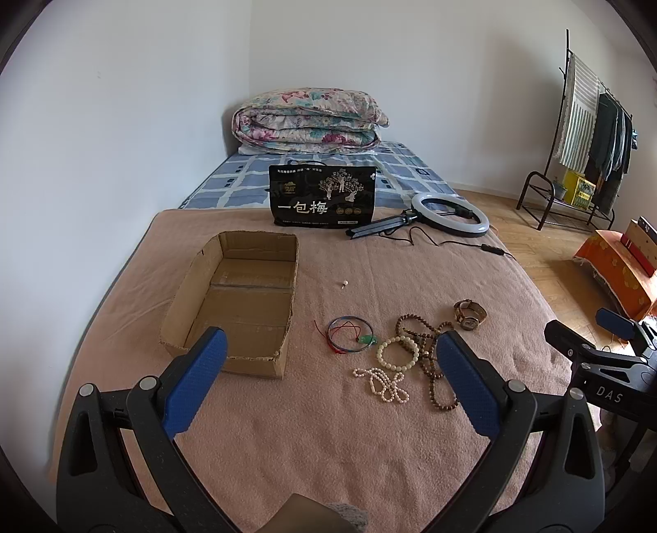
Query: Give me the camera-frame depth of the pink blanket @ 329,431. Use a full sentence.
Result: From the viewpoint of this photo, the pink blanket @ 329,431 is 25.4 centimeters away.
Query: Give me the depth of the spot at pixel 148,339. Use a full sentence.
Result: From the viewpoint of this photo, the spot at pixel 148,339 is 31.9 centimeters away.
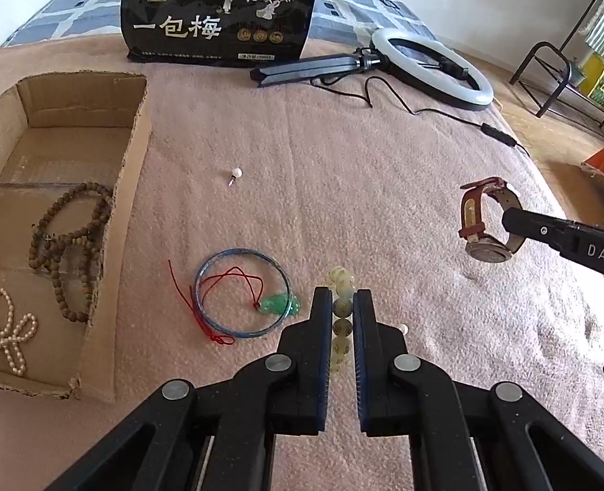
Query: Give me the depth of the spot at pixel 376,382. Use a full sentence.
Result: From the viewpoint of this photo, the spot at pixel 376,382 is 7.8 centimeters away.
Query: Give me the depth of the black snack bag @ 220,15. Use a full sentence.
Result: From the viewpoint of this photo, the black snack bag @ 220,15 is 31.0 centimeters away.
